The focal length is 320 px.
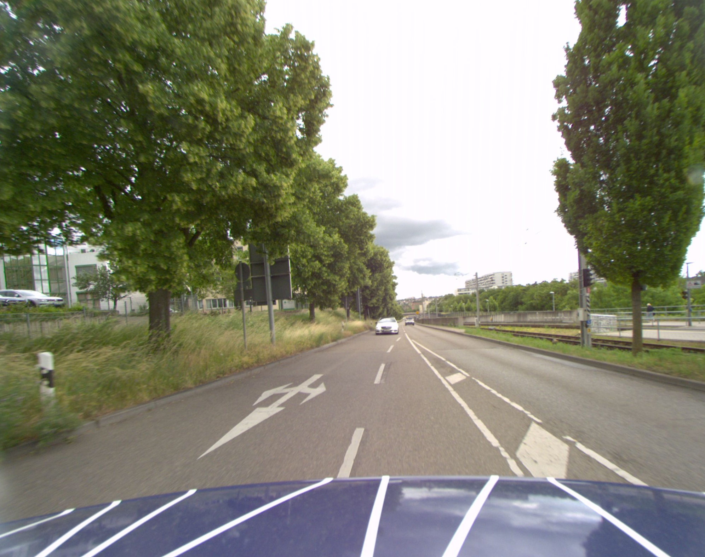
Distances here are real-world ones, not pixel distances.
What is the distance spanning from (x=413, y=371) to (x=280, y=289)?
25.2 feet

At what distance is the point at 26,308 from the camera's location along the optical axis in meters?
21.1

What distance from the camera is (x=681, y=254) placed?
290 inches

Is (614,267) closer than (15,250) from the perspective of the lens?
No

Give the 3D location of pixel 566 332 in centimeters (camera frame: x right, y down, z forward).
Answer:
(1624, 407, 2246)

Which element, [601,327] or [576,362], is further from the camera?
[601,327]

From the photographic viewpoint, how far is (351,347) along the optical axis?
17.0 meters

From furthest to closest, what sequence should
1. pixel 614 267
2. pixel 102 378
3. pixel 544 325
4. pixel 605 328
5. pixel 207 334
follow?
1. pixel 544 325
2. pixel 605 328
3. pixel 207 334
4. pixel 614 267
5. pixel 102 378

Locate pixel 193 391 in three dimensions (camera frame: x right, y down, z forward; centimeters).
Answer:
(-350, 256, 737)

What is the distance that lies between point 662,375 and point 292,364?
10274mm

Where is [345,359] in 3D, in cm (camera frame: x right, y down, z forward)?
(-20, 314, 1227)

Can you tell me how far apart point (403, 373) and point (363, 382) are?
1380 millimetres

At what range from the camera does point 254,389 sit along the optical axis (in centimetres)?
772

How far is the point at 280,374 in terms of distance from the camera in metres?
9.43

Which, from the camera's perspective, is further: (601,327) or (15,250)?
(601,327)

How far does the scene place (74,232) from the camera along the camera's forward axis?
7.13 metres

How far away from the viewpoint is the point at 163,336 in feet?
31.0

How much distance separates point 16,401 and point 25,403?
0.96 ft

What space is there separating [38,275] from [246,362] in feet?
189

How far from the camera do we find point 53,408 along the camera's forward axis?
4739mm

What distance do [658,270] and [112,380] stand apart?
1263 centimetres

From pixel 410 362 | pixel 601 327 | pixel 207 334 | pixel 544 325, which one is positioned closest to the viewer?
pixel 410 362

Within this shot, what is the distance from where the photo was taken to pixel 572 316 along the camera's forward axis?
30.5 m
